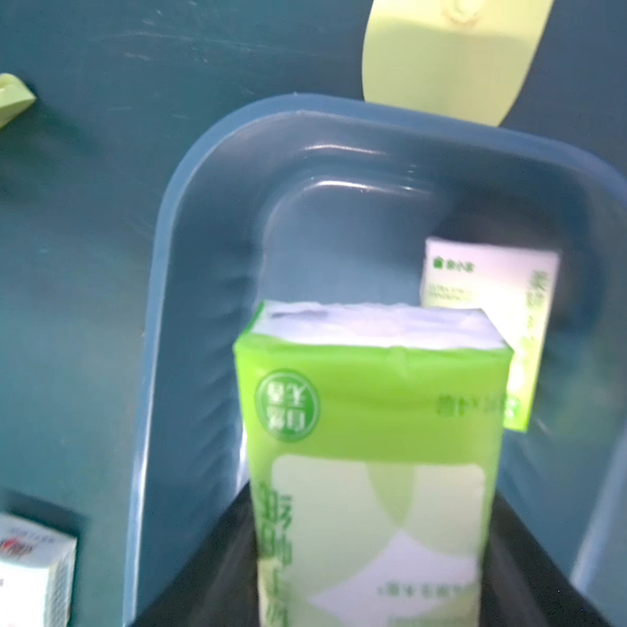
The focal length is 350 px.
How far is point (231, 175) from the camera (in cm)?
13.1
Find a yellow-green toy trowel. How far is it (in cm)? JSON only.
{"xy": [447, 53], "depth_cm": 15.3}
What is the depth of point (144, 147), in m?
0.177
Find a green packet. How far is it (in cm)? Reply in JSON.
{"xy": [374, 386], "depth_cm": 5.9}
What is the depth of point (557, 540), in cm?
13.4
